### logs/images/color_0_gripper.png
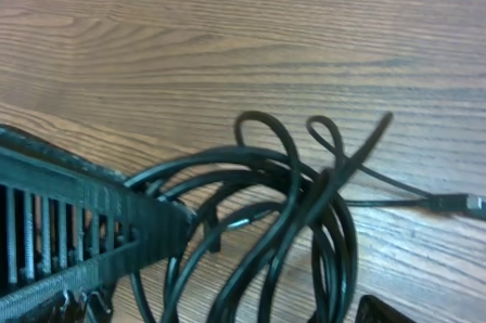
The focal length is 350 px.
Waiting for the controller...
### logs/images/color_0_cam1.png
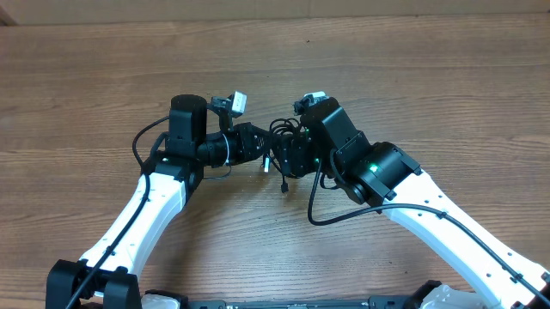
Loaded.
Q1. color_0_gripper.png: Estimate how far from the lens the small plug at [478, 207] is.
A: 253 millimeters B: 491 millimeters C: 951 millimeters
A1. A

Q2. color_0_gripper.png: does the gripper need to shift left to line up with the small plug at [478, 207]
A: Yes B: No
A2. B

